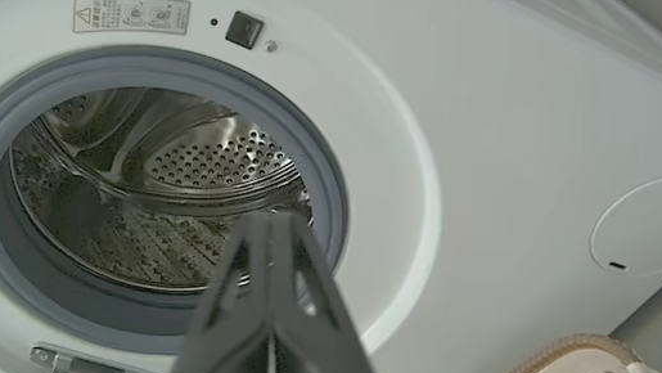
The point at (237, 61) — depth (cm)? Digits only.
46.8
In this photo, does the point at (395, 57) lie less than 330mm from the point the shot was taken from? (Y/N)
N
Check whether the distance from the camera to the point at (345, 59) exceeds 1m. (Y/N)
N
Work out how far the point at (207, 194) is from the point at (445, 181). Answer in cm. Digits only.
48.7
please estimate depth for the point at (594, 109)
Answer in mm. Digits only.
500
